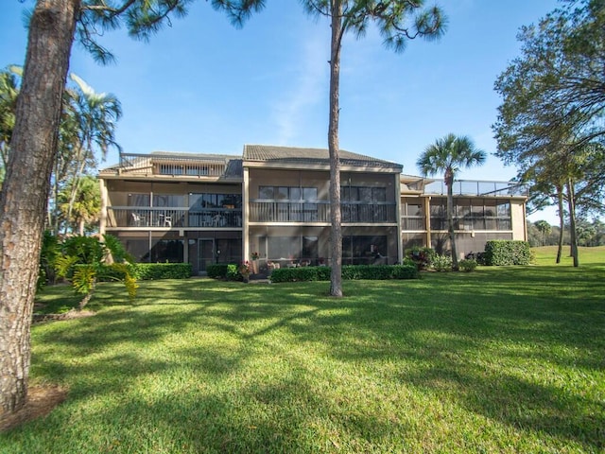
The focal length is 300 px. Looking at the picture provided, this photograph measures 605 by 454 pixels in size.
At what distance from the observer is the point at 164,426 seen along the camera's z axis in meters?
2.56

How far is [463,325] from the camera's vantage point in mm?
5602

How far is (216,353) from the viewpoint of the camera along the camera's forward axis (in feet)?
14.2

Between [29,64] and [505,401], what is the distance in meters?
5.95

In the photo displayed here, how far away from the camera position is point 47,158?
10.2 ft

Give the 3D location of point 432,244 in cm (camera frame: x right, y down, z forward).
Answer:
(1033, 139, 2345)

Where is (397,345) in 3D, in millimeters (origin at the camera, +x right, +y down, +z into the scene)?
(1460, 1823, 4535)

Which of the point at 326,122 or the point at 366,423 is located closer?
the point at 366,423

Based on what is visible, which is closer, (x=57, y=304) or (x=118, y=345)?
(x=118, y=345)

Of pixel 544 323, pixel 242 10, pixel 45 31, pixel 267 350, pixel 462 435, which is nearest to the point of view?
pixel 462 435

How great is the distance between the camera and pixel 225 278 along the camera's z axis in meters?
14.9

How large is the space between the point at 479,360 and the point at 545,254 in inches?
1658

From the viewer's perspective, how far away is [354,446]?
2277 millimetres

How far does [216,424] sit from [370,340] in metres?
2.93

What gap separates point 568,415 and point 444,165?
17.9m

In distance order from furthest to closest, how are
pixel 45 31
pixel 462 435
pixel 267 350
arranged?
pixel 267 350
pixel 45 31
pixel 462 435

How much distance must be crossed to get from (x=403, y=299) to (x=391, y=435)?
6.24m

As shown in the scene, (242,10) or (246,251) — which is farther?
(246,251)

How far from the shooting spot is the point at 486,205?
80.3 ft

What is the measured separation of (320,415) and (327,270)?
11.0 m

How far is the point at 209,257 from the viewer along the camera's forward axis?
1909cm

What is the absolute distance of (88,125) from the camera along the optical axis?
15.2 metres

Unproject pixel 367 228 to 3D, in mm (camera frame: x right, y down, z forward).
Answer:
(3713, 81, 16922)
